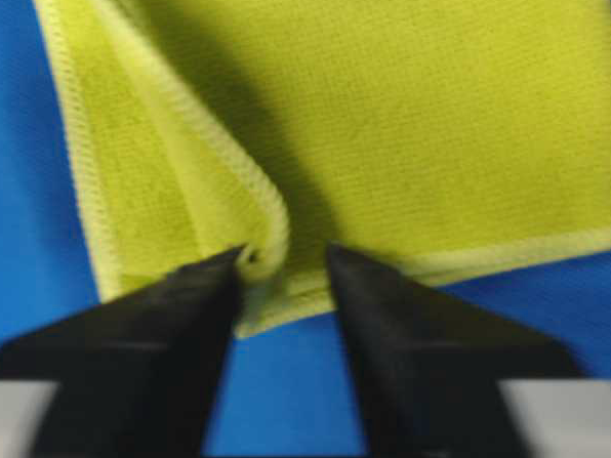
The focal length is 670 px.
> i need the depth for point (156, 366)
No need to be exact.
Somewhere near 8 cm.
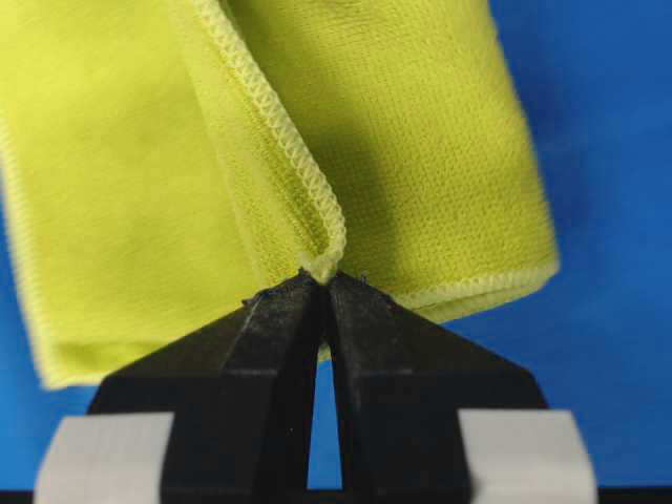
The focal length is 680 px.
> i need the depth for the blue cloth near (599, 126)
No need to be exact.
Somewhere near 23 cm.
